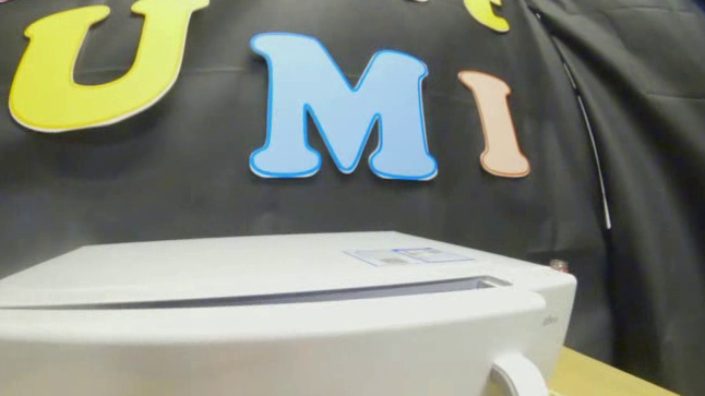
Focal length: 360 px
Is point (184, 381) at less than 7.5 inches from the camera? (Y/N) Y
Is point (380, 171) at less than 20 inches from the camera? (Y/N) N
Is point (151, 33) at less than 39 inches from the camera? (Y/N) Y
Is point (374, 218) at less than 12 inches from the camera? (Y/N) N
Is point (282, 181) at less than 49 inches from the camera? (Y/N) Y
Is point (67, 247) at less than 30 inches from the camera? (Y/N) Y
